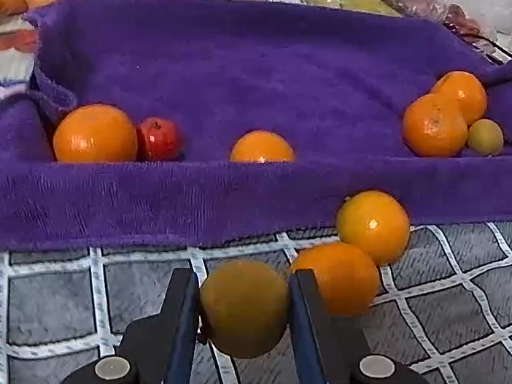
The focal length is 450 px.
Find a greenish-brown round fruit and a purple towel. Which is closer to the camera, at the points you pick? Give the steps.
Greenish-brown round fruit: at (243, 295), depth ≈ 10.7 cm
Purple towel: at (324, 78), depth ≈ 32.7 cm
Compare the depths: 10.7 < 32.7
Answer: greenish-brown round fruit
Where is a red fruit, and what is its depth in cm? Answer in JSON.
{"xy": [158, 133], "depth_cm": 21.8}
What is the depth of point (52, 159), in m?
0.189
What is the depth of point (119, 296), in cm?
16.6
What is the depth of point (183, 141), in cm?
24.3
